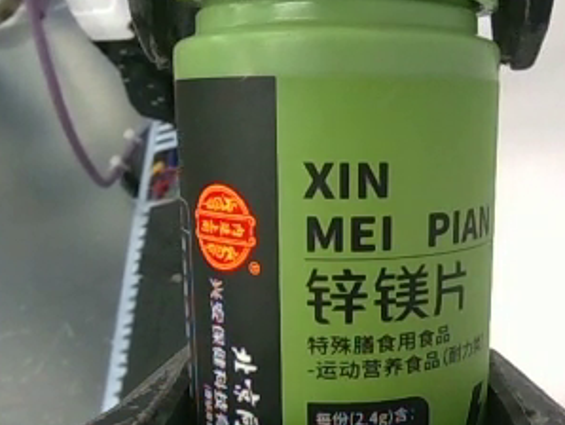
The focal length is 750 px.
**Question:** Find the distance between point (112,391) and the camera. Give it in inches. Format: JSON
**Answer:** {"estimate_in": 20.6}

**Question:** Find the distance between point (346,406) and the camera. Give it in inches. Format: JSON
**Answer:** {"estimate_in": 3.9}

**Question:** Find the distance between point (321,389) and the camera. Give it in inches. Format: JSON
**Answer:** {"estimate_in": 3.9}

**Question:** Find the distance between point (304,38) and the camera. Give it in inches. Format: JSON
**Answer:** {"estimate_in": 3.6}

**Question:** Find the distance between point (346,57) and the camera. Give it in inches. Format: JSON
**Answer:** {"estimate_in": 3.6}

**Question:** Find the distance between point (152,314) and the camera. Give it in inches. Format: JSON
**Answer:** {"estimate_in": 21.6}

